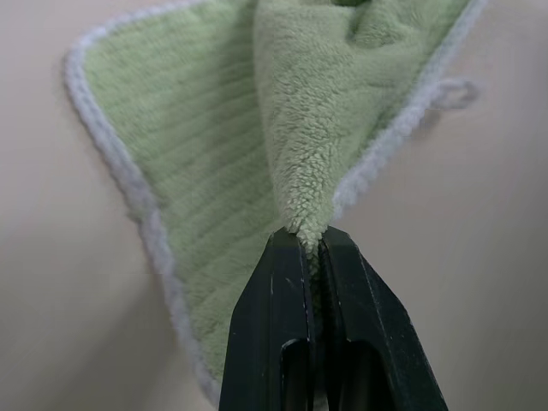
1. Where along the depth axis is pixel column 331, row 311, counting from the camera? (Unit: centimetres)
6.4 cm
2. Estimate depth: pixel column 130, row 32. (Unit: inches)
6.5 in
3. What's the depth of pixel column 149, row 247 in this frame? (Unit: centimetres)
12.4 cm
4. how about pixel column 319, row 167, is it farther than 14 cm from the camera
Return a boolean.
false
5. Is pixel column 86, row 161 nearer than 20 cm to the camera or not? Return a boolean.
true
